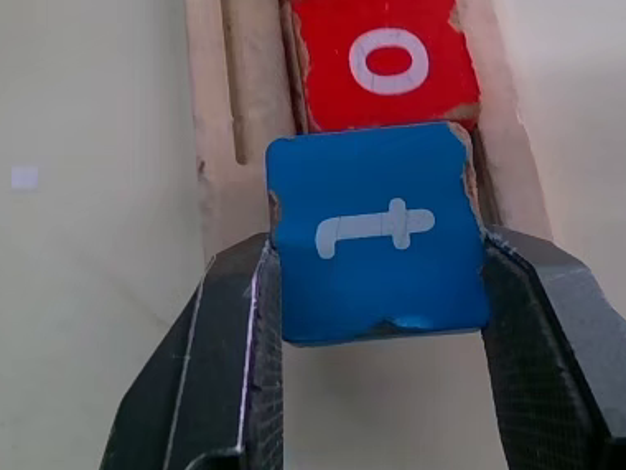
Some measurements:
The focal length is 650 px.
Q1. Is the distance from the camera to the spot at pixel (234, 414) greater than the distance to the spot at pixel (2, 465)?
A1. No.

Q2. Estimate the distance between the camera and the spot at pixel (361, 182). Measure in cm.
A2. Approximately 10.0 cm.

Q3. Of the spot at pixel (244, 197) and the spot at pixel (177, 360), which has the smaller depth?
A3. The spot at pixel (177, 360).

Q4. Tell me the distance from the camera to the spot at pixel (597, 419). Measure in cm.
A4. Approximately 6.0 cm.

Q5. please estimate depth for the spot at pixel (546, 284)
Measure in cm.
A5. Approximately 7.5 cm.

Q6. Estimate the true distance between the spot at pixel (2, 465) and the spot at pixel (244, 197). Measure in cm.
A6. Approximately 6.2 cm.

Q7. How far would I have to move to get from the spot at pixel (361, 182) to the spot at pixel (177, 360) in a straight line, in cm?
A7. Approximately 4.4 cm.

